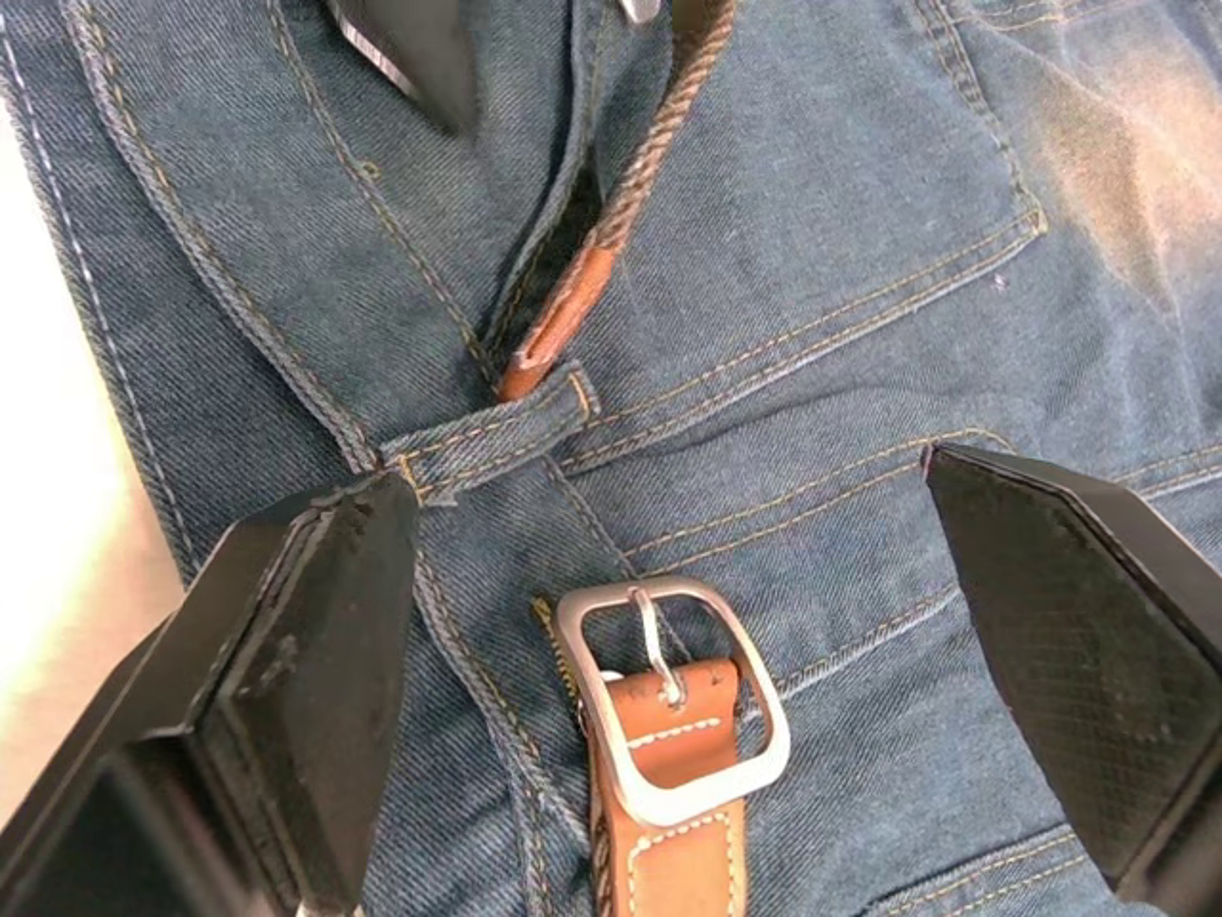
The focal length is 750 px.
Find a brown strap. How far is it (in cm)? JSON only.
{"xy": [684, 870], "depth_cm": 11.3}
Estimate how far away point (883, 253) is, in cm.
17.6
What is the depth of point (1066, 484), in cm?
7.7
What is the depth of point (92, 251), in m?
0.10
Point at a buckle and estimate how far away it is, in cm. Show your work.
Location: (659, 807)
Opposite edges: (634, 582), (720, 805)
Apparent size = sqrt((720 - 634)^2 + (805 - 582)^2) = 239 px
True size: about 3.7 cm
Distance from the camera = focal length * true size / apparent size = 750 * 3.7 / 239 = 11.6 cm
